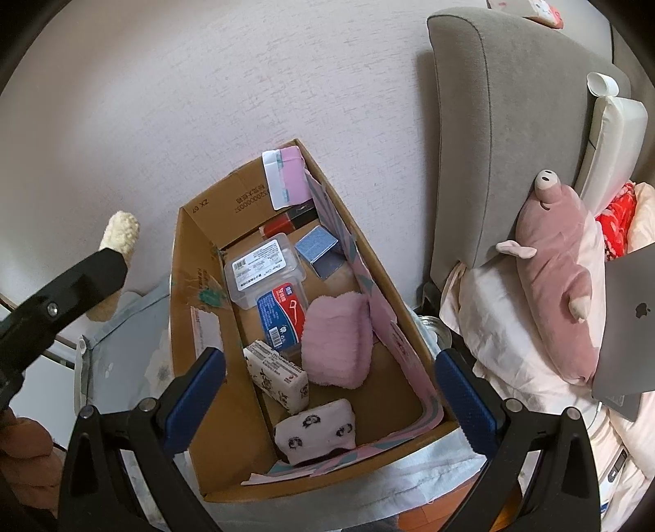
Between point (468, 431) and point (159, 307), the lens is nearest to point (468, 431).
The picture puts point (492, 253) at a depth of 19 in.
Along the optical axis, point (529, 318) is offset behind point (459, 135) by 5 in.
